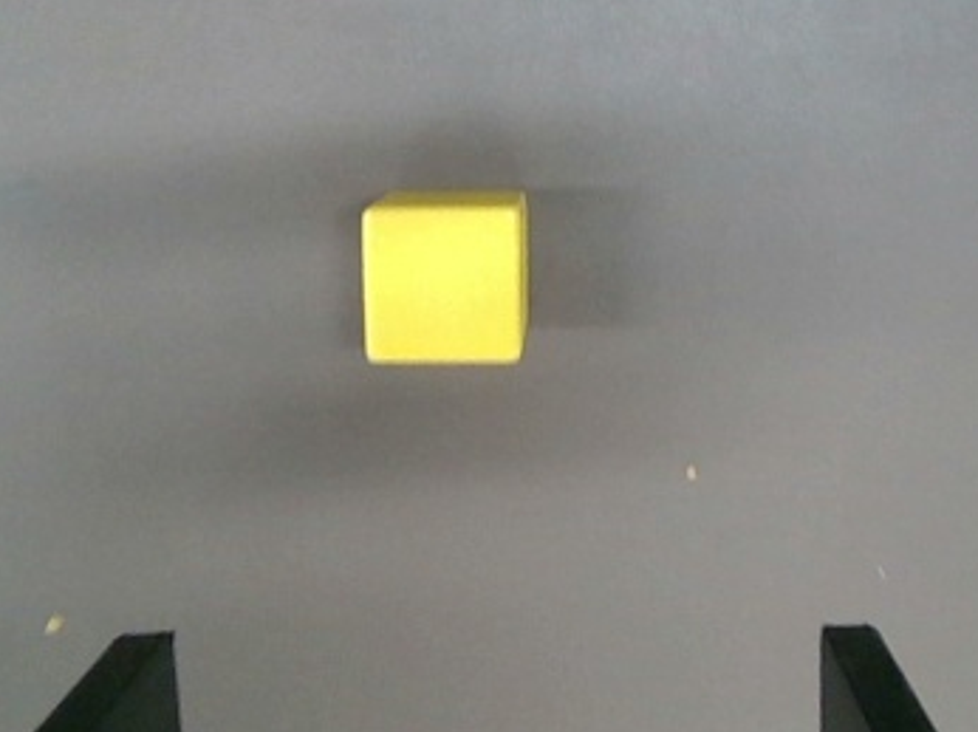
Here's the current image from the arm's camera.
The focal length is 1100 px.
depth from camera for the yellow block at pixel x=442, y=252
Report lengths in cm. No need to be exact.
I'd say 34 cm.
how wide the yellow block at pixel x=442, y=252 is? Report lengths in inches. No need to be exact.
That'd be about 2 in.
